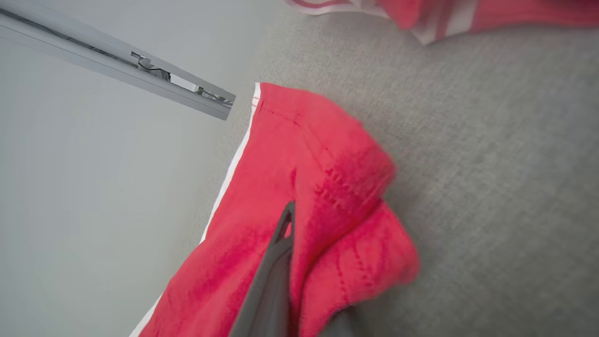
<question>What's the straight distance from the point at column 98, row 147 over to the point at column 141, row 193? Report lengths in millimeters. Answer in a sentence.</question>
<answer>The direct distance between the point at column 98, row 147 and the point at column 141, row 193 works out to 149 mm.</answer>
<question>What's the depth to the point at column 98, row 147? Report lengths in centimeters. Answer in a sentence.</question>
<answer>The distance from the camera to the point at column 98, row 147 is 52.9 cm.</answer>
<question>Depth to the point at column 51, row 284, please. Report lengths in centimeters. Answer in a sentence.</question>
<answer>From the viewpoint of this photo, the point at column 51, row 284 is 63.1 cm away.</answer>
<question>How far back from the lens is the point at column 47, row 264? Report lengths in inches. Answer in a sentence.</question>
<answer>The range from the camera to the point at column 47, row 264 is 23.7 in.</answer>
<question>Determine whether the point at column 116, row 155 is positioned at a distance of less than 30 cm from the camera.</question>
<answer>no</answer>
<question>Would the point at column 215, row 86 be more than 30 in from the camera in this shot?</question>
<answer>no</answer>
